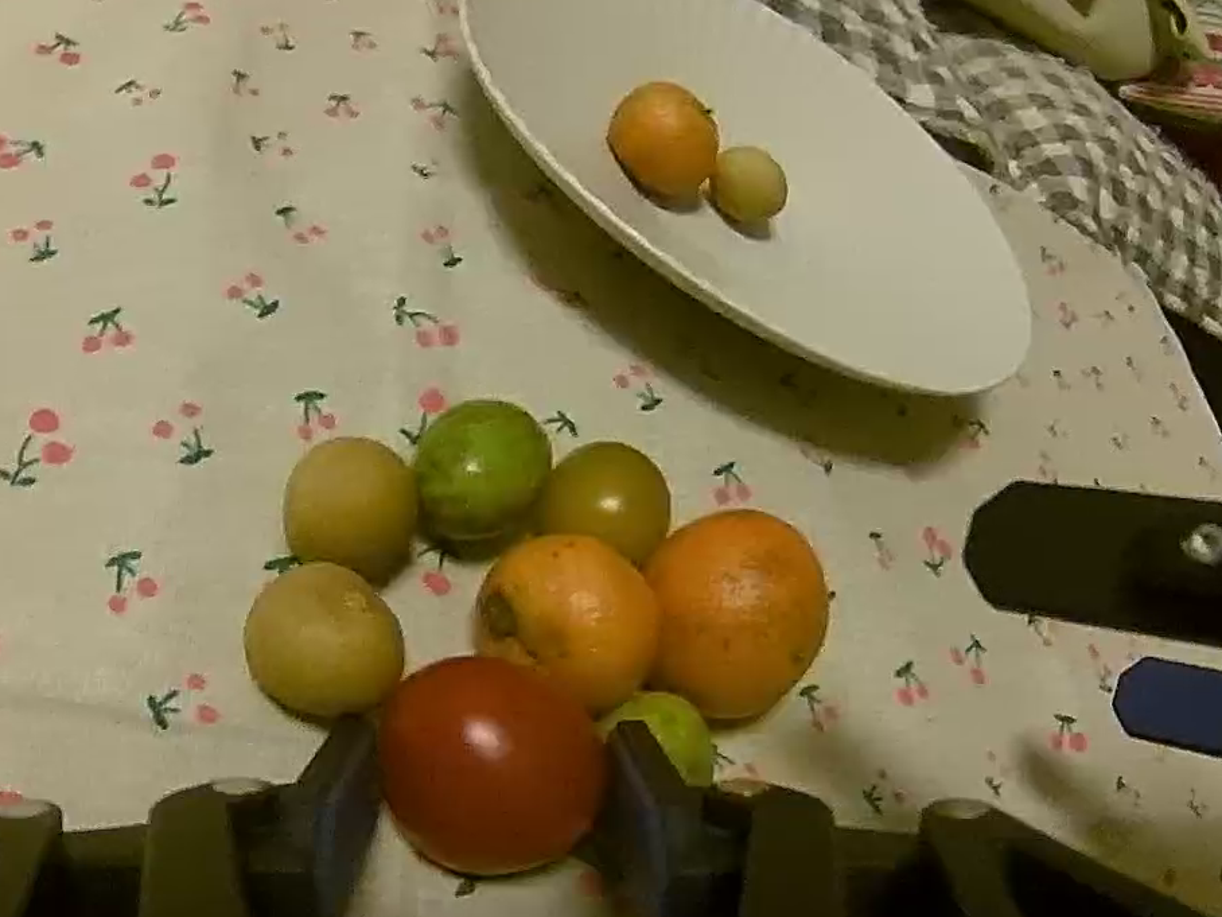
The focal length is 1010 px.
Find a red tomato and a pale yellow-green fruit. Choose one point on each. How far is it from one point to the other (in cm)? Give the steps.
Red tomato: at (489, 753), depth ~ 14.8 cm
Pale yellow-green fruit: at (323, 644), depth ~ 16.0 cm
Gap across the image ~ 3.1 cm
Depth gap = 16.0 - 14.8 = 1.2 cm
Distance = sqrt(gap across the image**2 + depth gap**2) = sqrt(3.1**2 + 1.2**2) = 3.3 cm
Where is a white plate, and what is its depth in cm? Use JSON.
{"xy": [884, 272], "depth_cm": 32.2}
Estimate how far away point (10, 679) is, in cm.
15.4
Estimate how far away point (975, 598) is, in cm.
26.5
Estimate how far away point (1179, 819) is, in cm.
25.2
